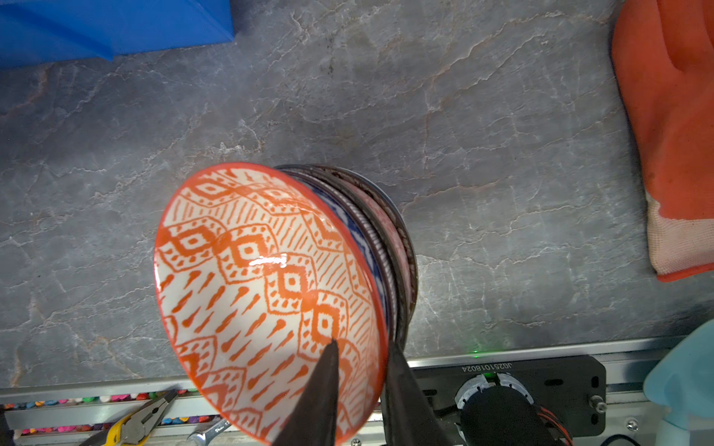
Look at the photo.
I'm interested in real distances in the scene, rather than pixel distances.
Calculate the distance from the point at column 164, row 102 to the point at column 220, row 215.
around 15.5 centimetres
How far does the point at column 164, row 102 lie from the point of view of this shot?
around 21.0 centimetres
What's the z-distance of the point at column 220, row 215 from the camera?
around 12.5 centimetres
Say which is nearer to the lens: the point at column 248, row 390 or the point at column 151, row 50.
the point at column 248, row 390
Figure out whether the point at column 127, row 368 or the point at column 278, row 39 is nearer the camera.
the point at column 278, row 39
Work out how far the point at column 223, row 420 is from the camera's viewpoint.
around 25.0 centimetres
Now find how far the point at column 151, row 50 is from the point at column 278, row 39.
around 10.3 centimetres
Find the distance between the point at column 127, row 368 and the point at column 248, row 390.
around 22.3 centimetres
